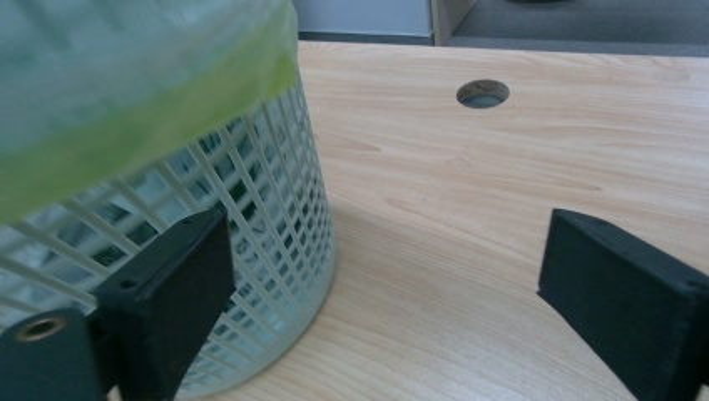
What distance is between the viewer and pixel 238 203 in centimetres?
14.1

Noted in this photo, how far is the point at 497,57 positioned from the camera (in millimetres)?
389

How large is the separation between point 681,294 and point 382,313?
0.609ft

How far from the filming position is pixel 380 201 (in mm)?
295

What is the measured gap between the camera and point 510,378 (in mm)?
193

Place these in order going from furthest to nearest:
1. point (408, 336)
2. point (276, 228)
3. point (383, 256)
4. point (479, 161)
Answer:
point (479, 161) > point (383, 256) > point (408, 336) > point (276, 228)

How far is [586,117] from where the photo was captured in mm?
303

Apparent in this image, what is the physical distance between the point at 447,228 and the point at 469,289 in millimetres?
50

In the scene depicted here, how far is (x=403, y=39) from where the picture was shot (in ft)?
5.298

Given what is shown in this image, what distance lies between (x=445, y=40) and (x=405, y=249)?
158.1cm

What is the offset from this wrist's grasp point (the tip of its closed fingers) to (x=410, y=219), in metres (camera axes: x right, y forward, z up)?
(0.034, 0.164, -0.008)

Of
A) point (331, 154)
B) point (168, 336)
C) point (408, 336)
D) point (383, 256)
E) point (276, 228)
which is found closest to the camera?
point (168, 336)

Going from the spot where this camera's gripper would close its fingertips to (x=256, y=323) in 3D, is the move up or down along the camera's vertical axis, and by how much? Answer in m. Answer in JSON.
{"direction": "down", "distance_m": 0.059}

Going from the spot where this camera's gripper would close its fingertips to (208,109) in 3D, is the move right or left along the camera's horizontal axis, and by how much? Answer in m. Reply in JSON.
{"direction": "left", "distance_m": 0.050}

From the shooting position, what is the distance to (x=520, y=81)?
1.165 feet

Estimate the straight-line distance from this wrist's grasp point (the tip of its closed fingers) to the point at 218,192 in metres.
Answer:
0.058

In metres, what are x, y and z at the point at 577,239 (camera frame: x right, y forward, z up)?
(0.051, 0.083, -0.009)

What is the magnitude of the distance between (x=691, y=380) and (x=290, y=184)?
0.463ft

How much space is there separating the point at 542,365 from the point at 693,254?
0.377 ft

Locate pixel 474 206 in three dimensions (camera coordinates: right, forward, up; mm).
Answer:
(89, 270, -5)

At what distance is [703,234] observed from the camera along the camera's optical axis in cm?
21.9

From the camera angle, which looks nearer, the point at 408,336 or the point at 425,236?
the point at 408,336

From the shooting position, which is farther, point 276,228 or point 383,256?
point 383,256

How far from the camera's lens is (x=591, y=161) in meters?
0.273

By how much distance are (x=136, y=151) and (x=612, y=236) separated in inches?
4.49

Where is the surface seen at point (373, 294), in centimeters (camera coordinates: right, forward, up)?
(1.3, 24.3, -6.4)

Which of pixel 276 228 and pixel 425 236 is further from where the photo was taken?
pixel 425 236
